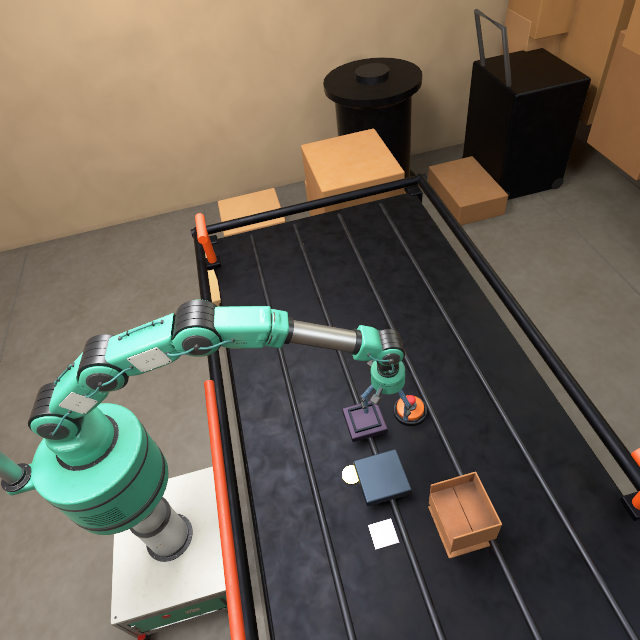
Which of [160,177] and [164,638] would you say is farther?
[160,177]

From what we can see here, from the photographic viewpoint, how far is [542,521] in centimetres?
150.7

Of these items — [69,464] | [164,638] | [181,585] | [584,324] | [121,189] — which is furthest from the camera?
[121,189]

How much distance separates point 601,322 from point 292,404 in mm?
2166

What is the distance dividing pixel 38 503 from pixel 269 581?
5.849ft

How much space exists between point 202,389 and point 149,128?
211.2 cm

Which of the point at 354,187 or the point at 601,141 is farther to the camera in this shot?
the point at 601,141

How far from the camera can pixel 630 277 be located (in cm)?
324.6

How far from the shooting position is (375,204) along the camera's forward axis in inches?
105.19

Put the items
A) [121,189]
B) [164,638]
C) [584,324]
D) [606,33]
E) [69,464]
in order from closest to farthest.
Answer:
1. [69,464]
2. [164,638]
3. [584,324]
4. [606,33]
5. [121,189]

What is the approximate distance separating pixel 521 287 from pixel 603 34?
1764 millimetres

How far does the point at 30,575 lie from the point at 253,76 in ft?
11.23

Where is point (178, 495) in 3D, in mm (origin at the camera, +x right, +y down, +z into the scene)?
(-634, 786, 2246)

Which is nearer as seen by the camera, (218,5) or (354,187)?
(354,187)

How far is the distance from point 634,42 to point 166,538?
372.0cm

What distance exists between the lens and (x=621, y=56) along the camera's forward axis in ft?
10.35

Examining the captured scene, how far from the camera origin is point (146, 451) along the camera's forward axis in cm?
158.1

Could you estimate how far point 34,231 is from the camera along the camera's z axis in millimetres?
4170

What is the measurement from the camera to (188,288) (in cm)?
365.2

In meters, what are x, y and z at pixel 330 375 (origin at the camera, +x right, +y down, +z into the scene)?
(0.041, 0.216, 1.955)

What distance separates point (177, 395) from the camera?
118.74 inches

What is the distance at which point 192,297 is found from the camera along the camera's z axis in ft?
11.75

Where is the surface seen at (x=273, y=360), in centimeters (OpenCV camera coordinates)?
(-18.9, 16.4, 203.7)
